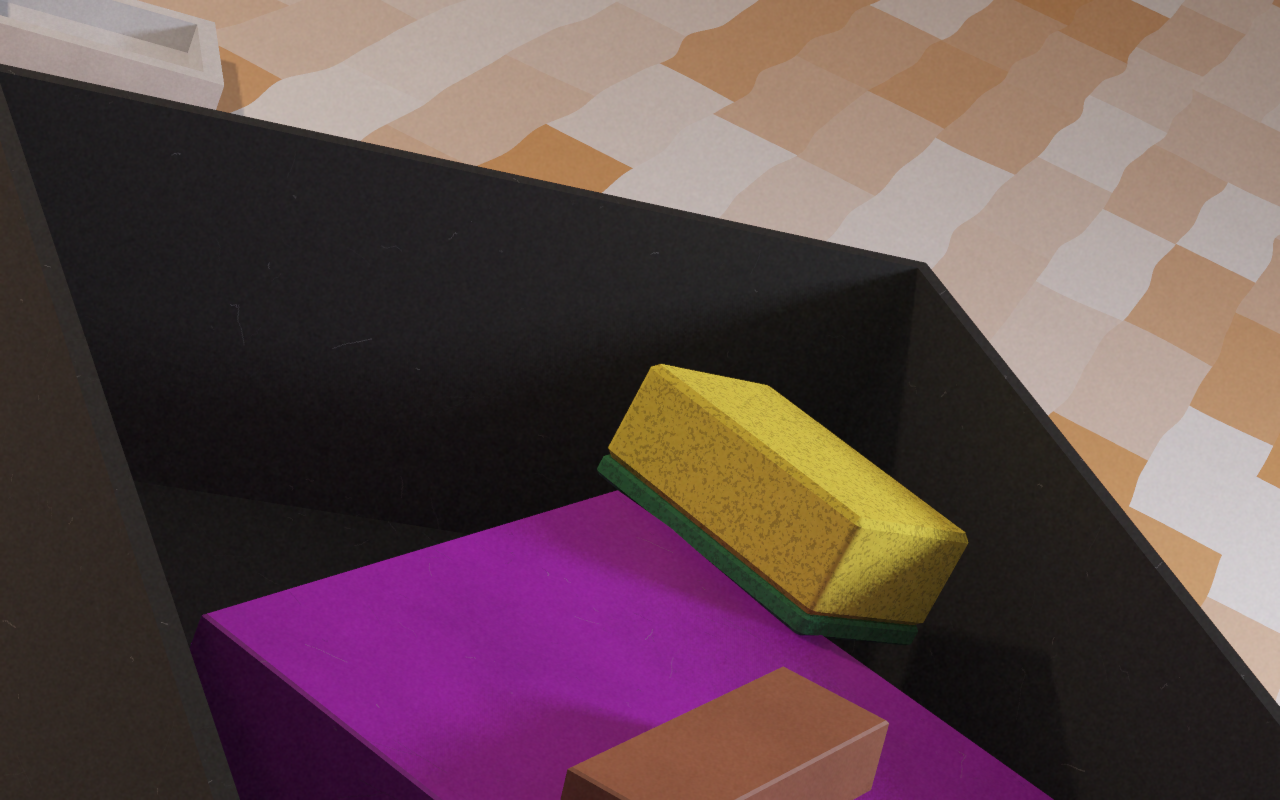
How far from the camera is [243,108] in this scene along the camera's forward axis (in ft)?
3.955

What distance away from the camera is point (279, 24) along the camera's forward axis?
4.262 ft

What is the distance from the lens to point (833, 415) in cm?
98.5

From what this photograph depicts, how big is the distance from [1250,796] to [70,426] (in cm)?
30.3

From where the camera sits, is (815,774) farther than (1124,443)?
No

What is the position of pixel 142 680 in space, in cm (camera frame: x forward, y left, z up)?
(63.0, 9.9, -5.6)

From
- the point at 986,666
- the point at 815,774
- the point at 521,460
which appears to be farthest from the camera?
the point at 521,460

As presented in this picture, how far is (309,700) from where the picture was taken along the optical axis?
0.718m

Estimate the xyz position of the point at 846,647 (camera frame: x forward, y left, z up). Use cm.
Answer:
(96.7, -6.3, -7.6)

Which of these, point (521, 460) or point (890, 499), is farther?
point (521, 460)

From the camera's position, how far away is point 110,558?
662mm

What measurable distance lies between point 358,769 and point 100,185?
0.738 ft

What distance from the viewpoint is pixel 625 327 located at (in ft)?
3.097

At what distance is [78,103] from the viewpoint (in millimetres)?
851

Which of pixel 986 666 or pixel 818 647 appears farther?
pixel 986 666

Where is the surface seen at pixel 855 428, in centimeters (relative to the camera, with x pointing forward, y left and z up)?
(98.4, -6.7, -0.9)

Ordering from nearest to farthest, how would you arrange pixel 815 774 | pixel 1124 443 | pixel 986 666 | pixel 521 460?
1. pixel 815 774
2. pixel 986 666
3. pixel 521 460
4. pixel 1124 443

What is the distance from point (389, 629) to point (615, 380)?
21.1 cm

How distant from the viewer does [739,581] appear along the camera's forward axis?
33.24 inches

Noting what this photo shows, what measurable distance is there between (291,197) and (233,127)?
0.028 metres

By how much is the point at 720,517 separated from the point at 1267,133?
0.930 metres

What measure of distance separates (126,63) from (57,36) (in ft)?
0.088

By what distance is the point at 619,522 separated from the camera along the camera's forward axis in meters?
0.852
